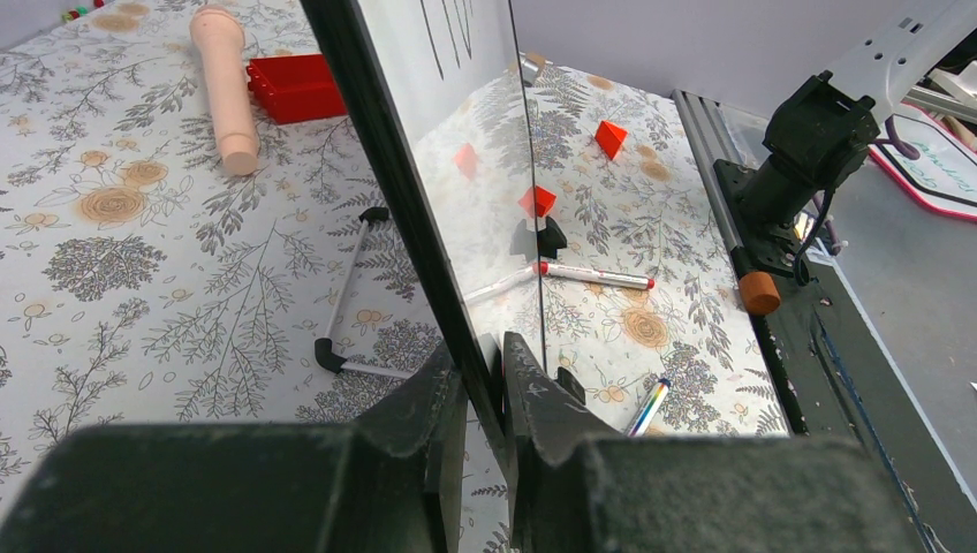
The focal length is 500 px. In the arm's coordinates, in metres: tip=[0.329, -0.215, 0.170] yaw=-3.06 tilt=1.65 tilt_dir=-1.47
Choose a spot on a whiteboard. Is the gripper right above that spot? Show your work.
Whiteboard: at (455, 127)
Going straight down, the gripper lands at: (483, 344)
Gap right in the picture ≈ -0.020 m
Gap up in the picture ≈ 0.010 m
Picture right, in the arm's axes = (cos(yaw), sin(yaw)) = (cos(-3.06), sin(-3.06)) = (-0.997, -0.082)
Picture up, in the arm's axes = (-sin(yaw), cos(yaw)) = (0.082, -0.997)
Move = gap right · picture right + gap up · picture up = -0.020 · (-0.997, -0.082) + 0.010 · (0.082, -0.997) = (0.021, -0.008) m
Goal = tip + move = (0.329, -0.215) + (0.021, -0.008) = (0.350, -0.223) m
Distance to move = √(0.021² + (-0.008)²) = 0.022 m
Lined up (within 0.02 m)? 0.022 ≥ 0.02, so no
